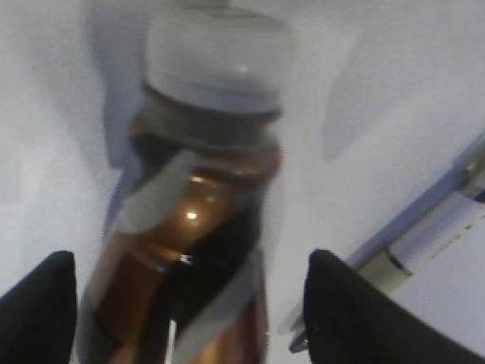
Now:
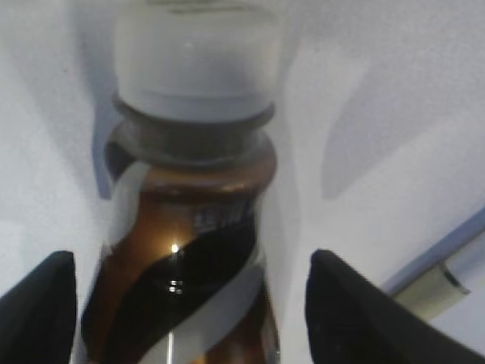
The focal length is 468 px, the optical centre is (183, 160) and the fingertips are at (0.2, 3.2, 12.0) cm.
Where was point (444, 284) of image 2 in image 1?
[390, 268]
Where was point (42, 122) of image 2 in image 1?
[53, 104]
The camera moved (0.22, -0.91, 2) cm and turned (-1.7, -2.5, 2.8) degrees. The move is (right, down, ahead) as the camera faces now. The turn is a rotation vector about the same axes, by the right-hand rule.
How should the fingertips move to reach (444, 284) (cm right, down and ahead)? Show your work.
Match in image 1: (390, 268)
Lens distortion: small
Corrected for the turn = (390, 268) rotated by (1.7, 2.5, -2.8) degrees = (418, 245)
Disparity in y = 245 - 284 = -39 px
Pixels from centre = 245 - 160 = 85 px
Depth = (focal length * move down - pixels from centre * move ahead) / disparity = (468 * (-0.91) - 85 * 2) / (-39) = (-425.88 - 170) / (-39) = -595.88 / (-39) = 15.3 cm
Right of the camera = (x - centre x) * depth / focal length = (444 - 183) * 15.3 / 468 = 8.5 cm
Down from the camera = (y - centre y) * depth / focal length = (284 - 160) * 15.3 / 468 = 4.1 cm
Offset = (right, down, depth) - fingertips = (8.5, 4.1, 15.3) - (0.2, 3.2, 12.0) = (8.3, 0.9, 3.3) cm
Between the fingers? no
